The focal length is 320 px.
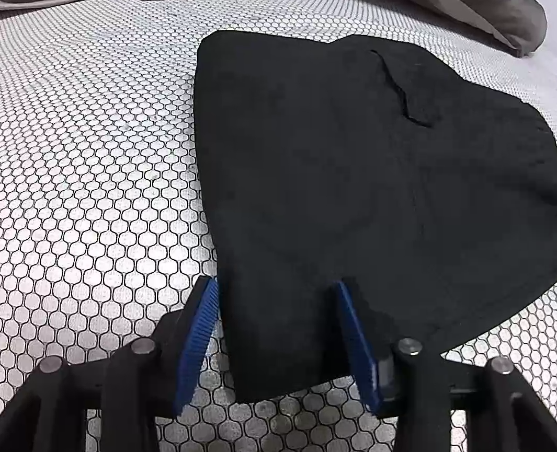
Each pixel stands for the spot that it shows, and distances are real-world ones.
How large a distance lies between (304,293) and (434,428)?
87mm

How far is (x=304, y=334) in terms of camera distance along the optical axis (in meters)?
0.126

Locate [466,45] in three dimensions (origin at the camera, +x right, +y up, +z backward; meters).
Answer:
(0.352, 0.331, -0.454)

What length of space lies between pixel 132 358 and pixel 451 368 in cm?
8.3

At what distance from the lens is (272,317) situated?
12.9cm

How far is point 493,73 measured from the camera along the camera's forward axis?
16.13 inches

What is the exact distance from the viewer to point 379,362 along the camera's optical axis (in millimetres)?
75

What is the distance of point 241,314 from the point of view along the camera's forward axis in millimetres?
128

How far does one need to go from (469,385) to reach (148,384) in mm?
81

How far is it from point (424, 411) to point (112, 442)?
6.5 centimetres

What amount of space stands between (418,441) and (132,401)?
2.38 inches

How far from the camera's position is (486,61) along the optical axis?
43.1 cm

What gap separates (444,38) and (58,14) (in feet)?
2.272

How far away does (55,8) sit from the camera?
0.385m

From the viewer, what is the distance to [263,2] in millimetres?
430

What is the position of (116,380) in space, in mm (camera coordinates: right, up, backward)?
(-39, -37, -64)

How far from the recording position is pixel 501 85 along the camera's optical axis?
38.9 centimetres

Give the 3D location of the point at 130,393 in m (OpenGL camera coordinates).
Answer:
(-0.034, -0.039, -0.061)
